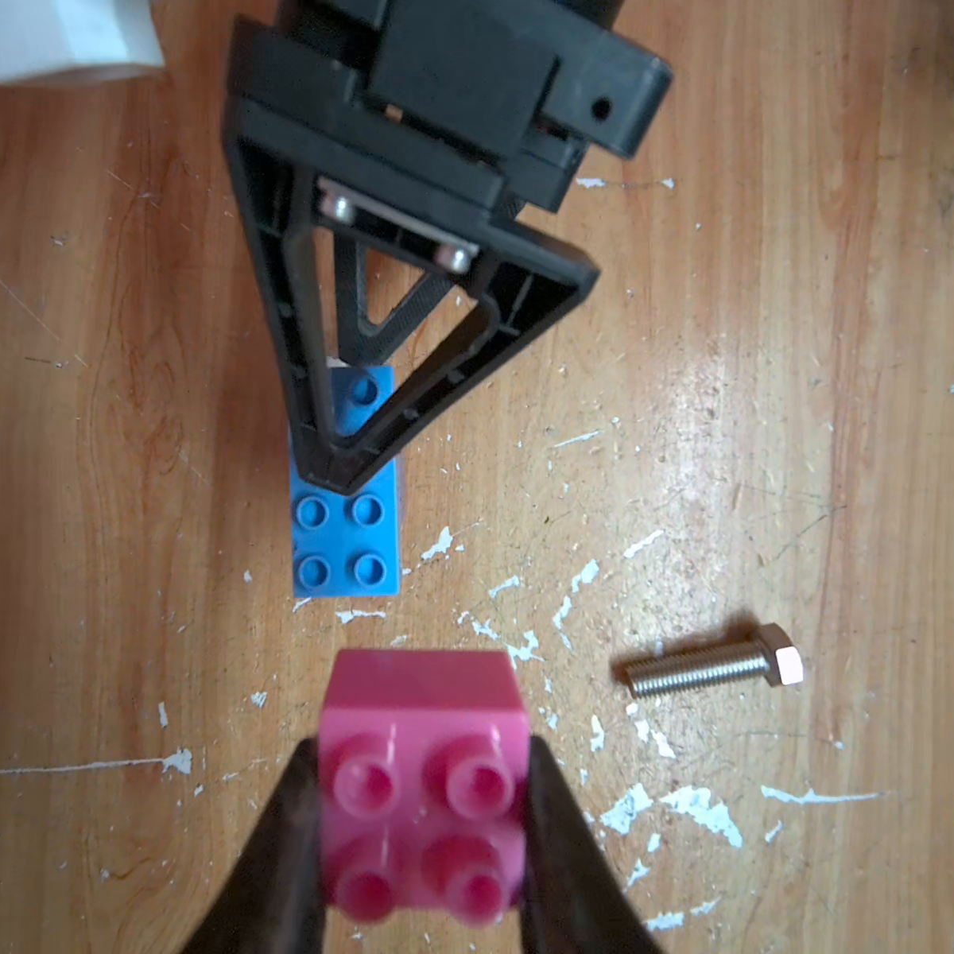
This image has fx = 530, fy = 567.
Relative to the pink brick seen at column 424, row 717, is the grey metal bolt seen at column 768, row 657 on the left or the right in the image?
a) left
b) right
Answer: b) right
quick depth q: does the pink brick seen at column 424, row 717 need to go farther from the cam or closer to the cam to get to the grey metal bolt seen at column 768, row 657?
a) closer
b) farther
Answer: b) farther
Does the pink brick seen at column 424, row 717 have a width smaller than 3.9 cm?
a) No
b) Yes
Answer: b) Yes
